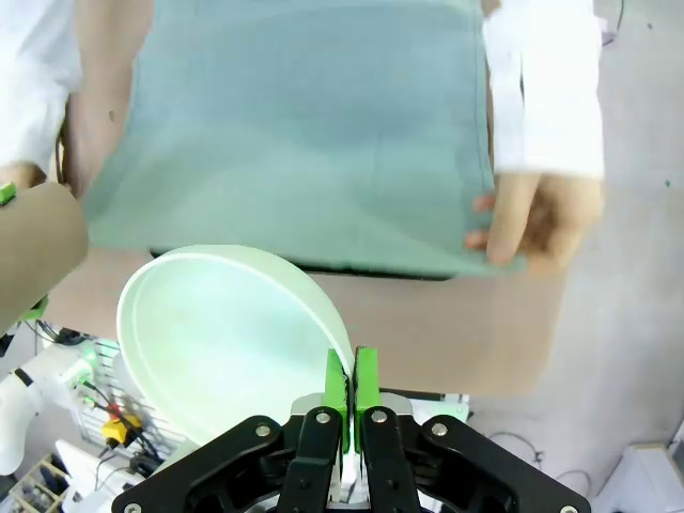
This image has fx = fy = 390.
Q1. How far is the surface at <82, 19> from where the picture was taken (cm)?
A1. 40.9 centimetres.

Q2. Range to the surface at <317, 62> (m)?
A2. 0.377 metres.

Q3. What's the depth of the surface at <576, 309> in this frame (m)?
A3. 1.290 metres.

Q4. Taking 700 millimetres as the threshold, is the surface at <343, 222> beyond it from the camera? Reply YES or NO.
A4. NO.

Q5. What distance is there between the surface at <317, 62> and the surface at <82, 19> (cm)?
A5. 40.5 centimetres.

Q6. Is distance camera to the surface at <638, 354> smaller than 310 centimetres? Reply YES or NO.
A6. YES.

